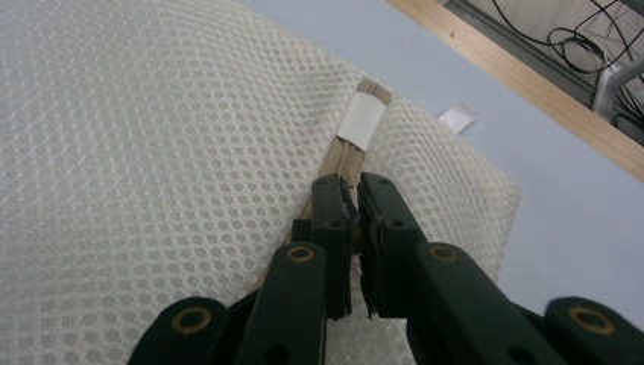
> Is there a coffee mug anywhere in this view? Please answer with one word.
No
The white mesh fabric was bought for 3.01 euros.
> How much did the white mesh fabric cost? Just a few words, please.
3.01 euros
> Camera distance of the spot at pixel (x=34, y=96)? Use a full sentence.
The range from the camera to the spot at pixel (x=34, y=96) is 10.4cm.
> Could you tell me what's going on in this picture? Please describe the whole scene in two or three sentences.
A black gripper is closing on or near a narrow tan strip with a white band around it, which lies on a piece of white mesh fabric. The fabric rests on a pale blue-grey surface with a wooden edge. Beyond that edge, dark cables are tangled on the floor.
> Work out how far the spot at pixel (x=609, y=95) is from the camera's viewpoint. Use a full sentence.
The z-distance from the camera to the spot at pixel (x=609, y=95) is 110.8cm.
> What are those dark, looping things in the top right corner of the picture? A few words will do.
Tangled black cables
